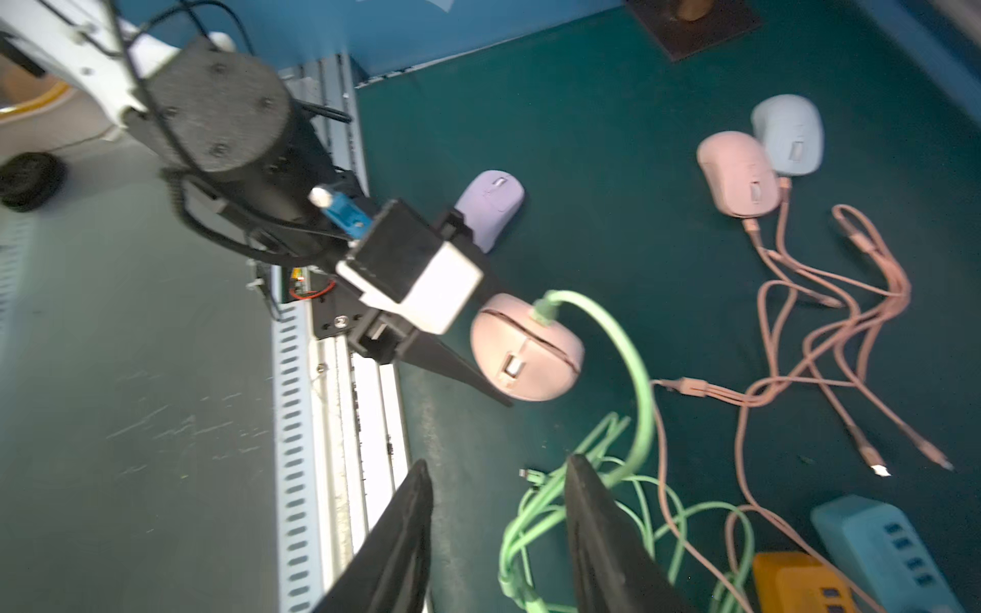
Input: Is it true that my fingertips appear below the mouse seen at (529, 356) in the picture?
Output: yes
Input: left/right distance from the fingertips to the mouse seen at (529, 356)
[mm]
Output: right 19 mm
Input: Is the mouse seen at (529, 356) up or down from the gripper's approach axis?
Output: down
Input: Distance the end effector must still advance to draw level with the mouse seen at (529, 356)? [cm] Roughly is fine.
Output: about 9 cm
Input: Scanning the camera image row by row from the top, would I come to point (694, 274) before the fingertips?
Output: yes
